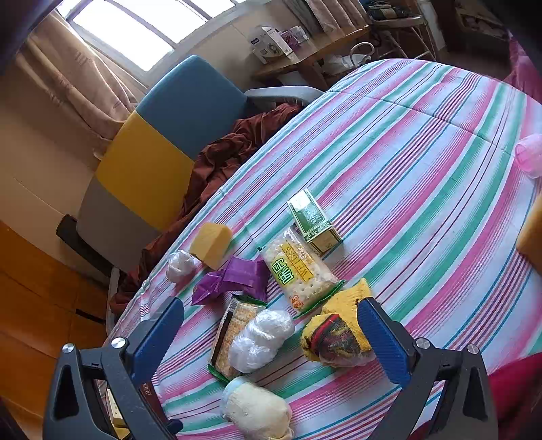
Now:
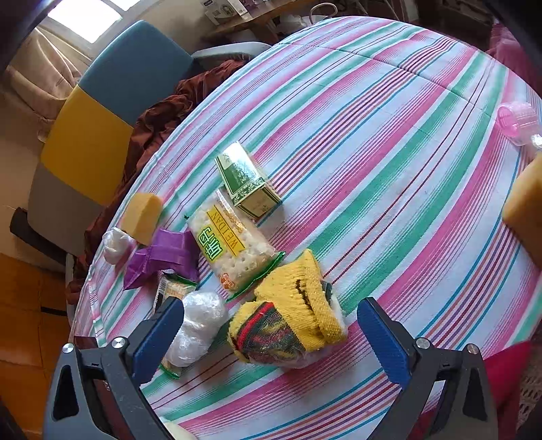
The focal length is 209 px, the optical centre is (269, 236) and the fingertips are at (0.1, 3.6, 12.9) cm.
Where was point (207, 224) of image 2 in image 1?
[280, 256]
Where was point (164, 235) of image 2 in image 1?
[238, 261]
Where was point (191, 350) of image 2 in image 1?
[260, 357]
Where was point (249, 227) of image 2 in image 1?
[316, 260]
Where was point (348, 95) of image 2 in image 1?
[394, 148]
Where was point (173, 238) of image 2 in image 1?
[247, 265]
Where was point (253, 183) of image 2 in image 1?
[322, 225]
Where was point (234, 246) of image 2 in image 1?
[304, 275]
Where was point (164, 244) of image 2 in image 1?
[237, 269]
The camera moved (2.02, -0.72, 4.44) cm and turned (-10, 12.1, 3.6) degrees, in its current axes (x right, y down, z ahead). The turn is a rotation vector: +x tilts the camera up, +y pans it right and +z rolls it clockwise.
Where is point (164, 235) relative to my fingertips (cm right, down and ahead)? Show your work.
Match in image 1: (238, 261)
Lens distortion: too large to triangulate
Depth ~ 19.8 cm
Right of the camera ~ -10.9 cm
Down from the camera ~ -0.2 cm
From the fingertips = (right, down, depth) - fingertips = (-10.9, -0.2, 19.8) - (0.1, 3.6, 12.9) = (-11.0, -3.8, 6.9) cm
Between the fingers? no
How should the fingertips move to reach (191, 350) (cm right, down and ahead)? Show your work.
Match in image 1: (260, 357)
Lens distortion: too large to triangulate
Depth ~ 13.8 cm
Right of the camera ~ -6.1 cm
Down from the camera ~ 8.9 cm
From the fingertips = (right, down, depth) - fingertips = (-6.1, 8.9, 13.8) - (0.1, 3.6, 12.9) = (-6.2, 5.3, 0.9) cm
Between the fingers? no
